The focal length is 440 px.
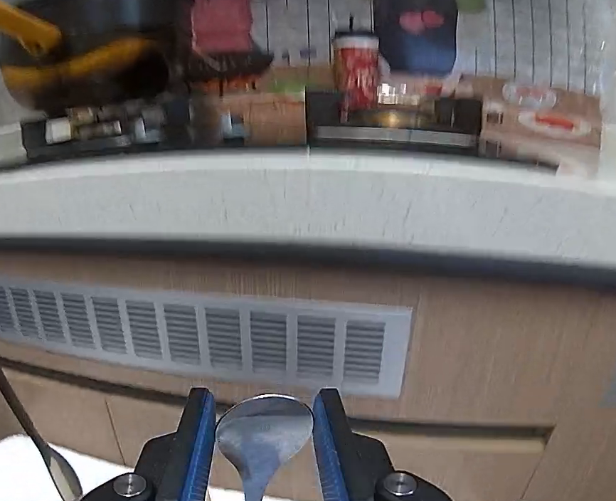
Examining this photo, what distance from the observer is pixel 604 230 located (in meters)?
0.24

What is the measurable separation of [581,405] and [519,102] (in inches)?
24.32

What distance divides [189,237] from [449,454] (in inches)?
11.36

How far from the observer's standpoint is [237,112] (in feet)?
2.73

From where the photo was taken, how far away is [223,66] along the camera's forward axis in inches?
32.10

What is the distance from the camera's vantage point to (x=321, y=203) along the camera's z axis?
0.27m

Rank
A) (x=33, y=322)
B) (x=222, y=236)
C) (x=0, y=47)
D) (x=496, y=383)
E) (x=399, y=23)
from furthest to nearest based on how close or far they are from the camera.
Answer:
(x=399, y=23), (x=0, y=47), (x=33, y=322), (x=496, y=383), (x=222, y=236)

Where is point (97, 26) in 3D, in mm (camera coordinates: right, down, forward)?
(-249, -284, 445)

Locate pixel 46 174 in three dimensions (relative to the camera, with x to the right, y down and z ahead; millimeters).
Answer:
(-203, -64, 297)

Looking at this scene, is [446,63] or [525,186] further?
[446,63]

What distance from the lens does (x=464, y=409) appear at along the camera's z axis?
1.090ft

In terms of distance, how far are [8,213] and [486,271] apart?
38.8 cm

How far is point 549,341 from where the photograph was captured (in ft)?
0.99

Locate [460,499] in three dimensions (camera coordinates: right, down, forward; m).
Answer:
(0.157, 0.240, 0.363)

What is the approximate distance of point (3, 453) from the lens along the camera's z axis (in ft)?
1.30

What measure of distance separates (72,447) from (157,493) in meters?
0.48

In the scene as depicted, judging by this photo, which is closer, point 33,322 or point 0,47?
point 33,322

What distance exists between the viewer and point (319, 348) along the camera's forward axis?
33.4 cm

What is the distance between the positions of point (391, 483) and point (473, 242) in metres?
0.21

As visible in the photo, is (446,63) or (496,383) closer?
(496,383)

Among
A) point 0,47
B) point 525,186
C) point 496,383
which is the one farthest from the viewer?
point 0,47

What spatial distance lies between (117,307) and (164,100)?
40.3 centimetres

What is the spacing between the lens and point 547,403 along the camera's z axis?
1.042ft
